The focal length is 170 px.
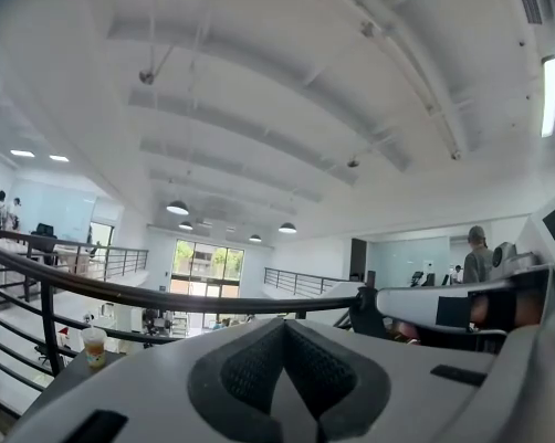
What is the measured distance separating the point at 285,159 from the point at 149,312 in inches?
294.46

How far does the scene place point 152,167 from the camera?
442.1 centimetres

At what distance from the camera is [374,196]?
4082mm

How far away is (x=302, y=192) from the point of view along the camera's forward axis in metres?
5.43

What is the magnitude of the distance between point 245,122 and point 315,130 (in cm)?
140.7

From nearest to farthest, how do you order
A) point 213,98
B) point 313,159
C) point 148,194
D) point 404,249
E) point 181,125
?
point 213,98 < point 181,125 < point 313,159 < point 404,249 < point 148,194

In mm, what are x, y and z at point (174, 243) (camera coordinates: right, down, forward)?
(-4184, 826, 6151)

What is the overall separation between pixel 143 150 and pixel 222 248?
14.882 ft

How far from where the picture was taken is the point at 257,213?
6934mm

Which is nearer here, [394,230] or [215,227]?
[394,230]

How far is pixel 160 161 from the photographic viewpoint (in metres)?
4.18

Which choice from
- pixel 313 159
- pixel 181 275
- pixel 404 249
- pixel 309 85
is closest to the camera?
pixel 309 85

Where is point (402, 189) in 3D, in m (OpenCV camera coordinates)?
(2.981, -0.829, 3.436)

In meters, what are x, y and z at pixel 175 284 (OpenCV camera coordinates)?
(-4.159, 2.466, 5.892)

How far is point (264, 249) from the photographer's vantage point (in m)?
7.41

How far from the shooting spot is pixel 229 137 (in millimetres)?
3545

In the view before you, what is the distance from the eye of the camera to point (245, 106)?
279.3cm

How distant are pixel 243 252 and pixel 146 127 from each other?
5.61 meters

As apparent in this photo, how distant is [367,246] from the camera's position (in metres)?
5.40

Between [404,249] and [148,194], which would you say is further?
[148,194]

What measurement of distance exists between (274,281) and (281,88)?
6220 mm

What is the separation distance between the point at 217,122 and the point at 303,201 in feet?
12.38

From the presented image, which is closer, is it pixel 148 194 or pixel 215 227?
pixel 148 194
